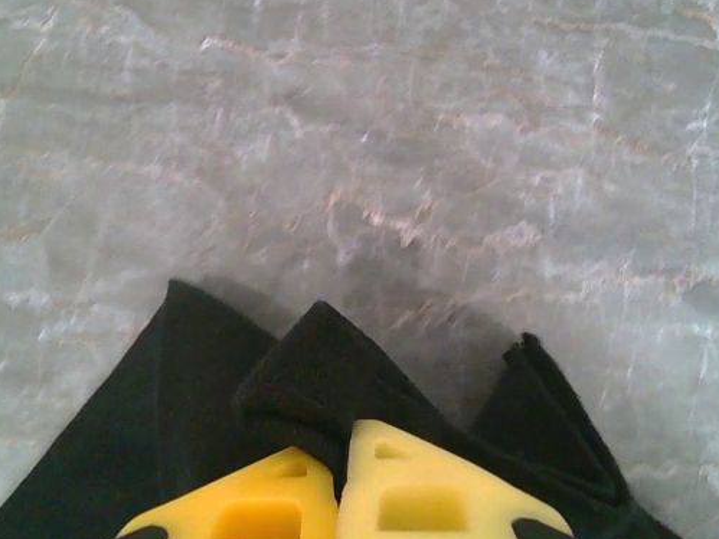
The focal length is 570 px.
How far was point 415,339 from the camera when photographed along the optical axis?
216mm

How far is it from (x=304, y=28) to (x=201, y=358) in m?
0.13

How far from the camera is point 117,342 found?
22.1 cm

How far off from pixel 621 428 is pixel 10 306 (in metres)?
0.24

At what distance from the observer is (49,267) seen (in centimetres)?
22.1

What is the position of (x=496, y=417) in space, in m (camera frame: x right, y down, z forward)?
(0.050, 0.054, 0.213)

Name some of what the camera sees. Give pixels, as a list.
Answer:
- black cloth (326, 378)

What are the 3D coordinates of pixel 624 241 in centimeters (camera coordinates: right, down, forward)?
(9.8, -1.1, 21.3)

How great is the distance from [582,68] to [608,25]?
0.75 inches

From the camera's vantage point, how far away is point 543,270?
0.21 metres

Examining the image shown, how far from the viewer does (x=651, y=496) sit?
0.21 meters

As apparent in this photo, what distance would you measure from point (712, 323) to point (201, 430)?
193mm

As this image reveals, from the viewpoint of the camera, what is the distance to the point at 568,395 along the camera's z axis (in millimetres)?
213

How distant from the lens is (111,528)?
0.22 m

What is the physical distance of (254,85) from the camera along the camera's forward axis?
0.715ft
